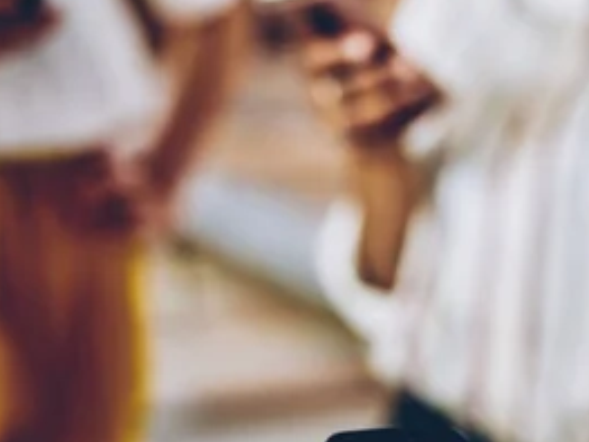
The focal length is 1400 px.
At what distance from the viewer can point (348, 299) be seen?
3.62 feet

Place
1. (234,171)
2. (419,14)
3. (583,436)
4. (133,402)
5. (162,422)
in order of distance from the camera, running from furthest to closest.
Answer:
(234,171), (162,422), (133,402), (419,14), (583,436)

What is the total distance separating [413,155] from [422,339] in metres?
0.14

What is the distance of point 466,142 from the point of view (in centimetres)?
99

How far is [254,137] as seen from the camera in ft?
9.75

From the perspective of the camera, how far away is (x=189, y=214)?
322 cm

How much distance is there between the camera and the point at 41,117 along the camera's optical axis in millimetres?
1144

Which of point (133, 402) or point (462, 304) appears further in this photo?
point (133, 402)

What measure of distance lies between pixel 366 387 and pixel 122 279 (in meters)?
1.51

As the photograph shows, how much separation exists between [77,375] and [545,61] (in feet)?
1.68

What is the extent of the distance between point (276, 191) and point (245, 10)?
155 cm

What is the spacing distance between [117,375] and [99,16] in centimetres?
32

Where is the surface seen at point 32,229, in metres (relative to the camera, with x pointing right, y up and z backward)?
(-0.21, -0.01, -1.17)

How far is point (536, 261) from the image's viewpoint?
931 mm

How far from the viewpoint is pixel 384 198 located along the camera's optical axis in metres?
1.04

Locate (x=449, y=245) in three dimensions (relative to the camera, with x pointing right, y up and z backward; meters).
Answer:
(0.11, -0.02, -1.01)

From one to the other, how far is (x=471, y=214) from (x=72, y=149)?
374 mm

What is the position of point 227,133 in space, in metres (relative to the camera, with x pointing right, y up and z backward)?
(-0.15, 0.19, -3.12)

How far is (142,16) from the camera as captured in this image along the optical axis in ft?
4.67

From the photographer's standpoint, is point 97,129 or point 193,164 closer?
point 97,129

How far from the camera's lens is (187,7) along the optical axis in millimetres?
1324

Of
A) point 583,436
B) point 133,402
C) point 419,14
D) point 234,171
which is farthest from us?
point 234,171
